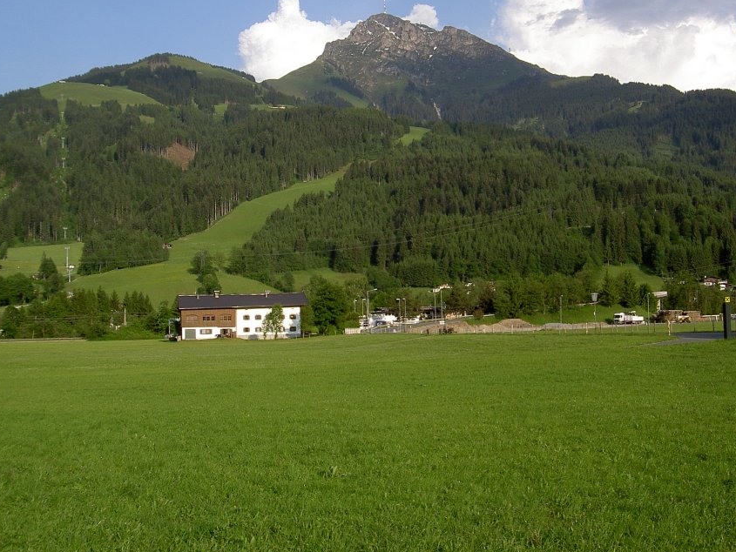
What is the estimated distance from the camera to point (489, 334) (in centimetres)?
7906

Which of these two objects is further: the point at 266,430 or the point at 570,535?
the point at 266,430

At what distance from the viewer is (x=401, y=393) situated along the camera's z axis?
2453 cm

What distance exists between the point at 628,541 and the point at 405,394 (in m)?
15.7

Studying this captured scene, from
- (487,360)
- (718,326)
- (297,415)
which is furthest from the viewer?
(718,326)

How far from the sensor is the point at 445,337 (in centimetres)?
7767

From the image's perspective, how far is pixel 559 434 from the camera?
1529 cm

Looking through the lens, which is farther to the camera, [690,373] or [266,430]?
[690,373]

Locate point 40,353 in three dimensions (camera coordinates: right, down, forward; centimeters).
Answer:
(-3195, 763, 6664)

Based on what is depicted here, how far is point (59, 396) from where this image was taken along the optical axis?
27.6 metres

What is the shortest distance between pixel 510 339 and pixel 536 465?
51343 mm

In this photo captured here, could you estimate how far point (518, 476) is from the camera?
11.7m

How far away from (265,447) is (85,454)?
12.8ft

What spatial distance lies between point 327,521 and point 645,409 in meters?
11.9

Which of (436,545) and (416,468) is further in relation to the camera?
(416,468)

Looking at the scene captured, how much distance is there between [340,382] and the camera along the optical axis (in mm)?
29820

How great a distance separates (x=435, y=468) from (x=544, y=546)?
13.6 ft

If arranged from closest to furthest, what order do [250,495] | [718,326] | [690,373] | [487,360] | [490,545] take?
1. [490,545]
2. [250,495]
3. [690,373]
4. [487,360]
5. [718,326]

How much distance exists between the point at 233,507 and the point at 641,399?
14.1 m

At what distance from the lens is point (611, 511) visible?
32.0ft

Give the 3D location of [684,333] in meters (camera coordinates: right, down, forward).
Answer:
(28.25, 5.10, 62.62)

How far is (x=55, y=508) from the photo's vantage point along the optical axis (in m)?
10.6

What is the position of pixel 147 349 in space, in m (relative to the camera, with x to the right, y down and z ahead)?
(-25.02, 8.38, 77.85)
